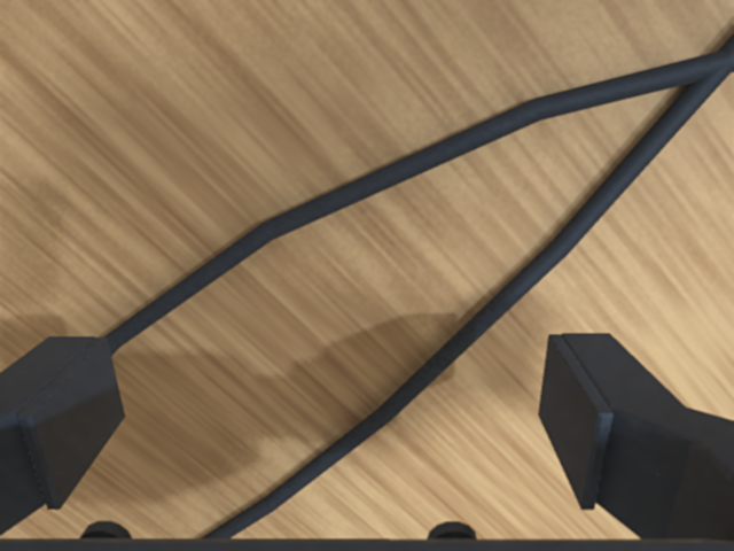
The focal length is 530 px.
Operator: In terms of depth, which comes first from the camera: the point at (177, 424) or the point at (426, 118)?
Robot: the point at (426, 118)
Operator: does the camera sit more than 58 millimetres from the point at (119, 41)
Robot: yes
Operator: The point at (346, 515) is how far from the camera? Answer in millimeters.
Robot: 160 millimetres
Operator: I want to know how far the point at (241, 92) is from the camera. Answer in millimeters.
Robot: 115 millimetres
Operator: Find the distance between the point at (641, 261) and the camera. Answer in millimeters.
Robot: 124 millimetres
Operator: What's the depth to the point at (568, 271)? Answer in millimeters.
Robot: 126 millimetres
